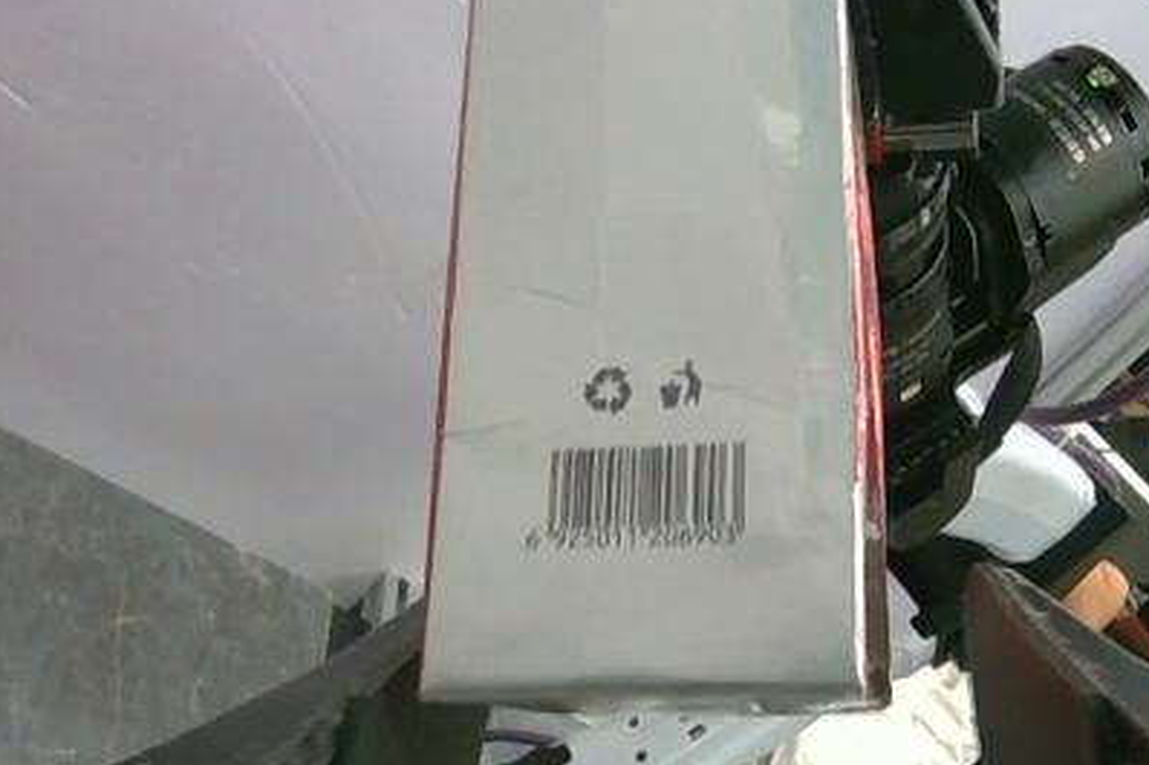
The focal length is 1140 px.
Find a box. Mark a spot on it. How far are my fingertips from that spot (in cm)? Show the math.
Where the fingertips would meet: at (728, 593), depth: about 14.9 cm
Box: at (656, 512), depth: about 10.2 cm
Ahead = object depth - fingertip depth = 10.2 - 14.9 = -4.7 cm
Right of the fingertips: about -0.6 cm
Down from the fingertips: about -1.3 cm
Total distance = sqrt(ahead^2 + right^2 + down^2) = sqrt((-4.7)^2 + (-0.6)^2 + (-1.3)^2) = 4.9 cm
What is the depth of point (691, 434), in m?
0.103
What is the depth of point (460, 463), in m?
0.107
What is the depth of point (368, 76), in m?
0.648
